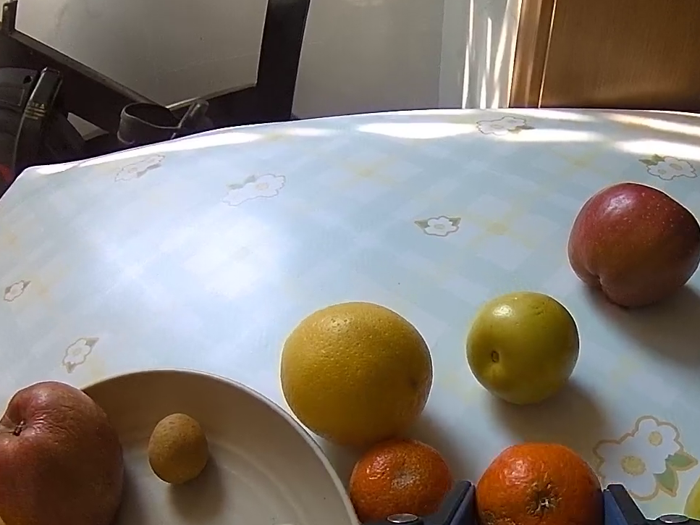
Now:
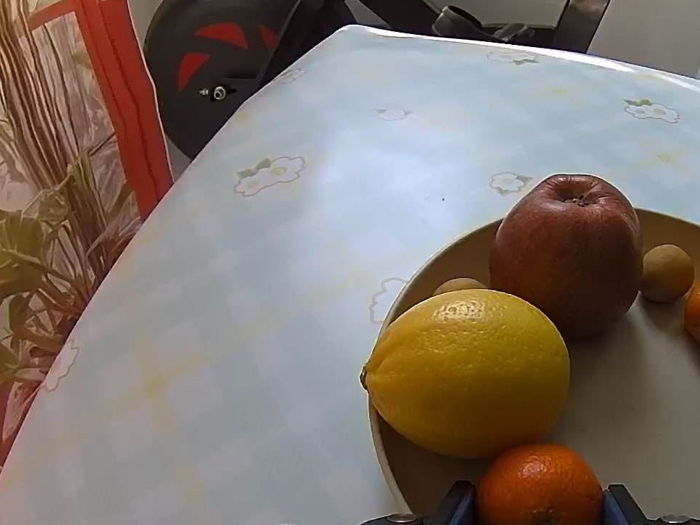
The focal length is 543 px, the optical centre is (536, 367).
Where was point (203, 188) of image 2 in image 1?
out of view
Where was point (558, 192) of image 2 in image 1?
[13, 412]
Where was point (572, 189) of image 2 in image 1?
[20, 406]
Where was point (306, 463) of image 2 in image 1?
out of view
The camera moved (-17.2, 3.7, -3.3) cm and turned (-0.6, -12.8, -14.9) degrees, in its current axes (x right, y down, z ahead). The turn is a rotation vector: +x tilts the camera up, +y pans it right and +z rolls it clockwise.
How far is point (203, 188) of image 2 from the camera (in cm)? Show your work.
In image 1: out of view, so can't triangulate
Depth ≈ 27.7 cm
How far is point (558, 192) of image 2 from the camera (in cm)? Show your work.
In image 1: (13, 412)
Lens distortion: too large to triangulate
Depth ≈ 20.5 cm
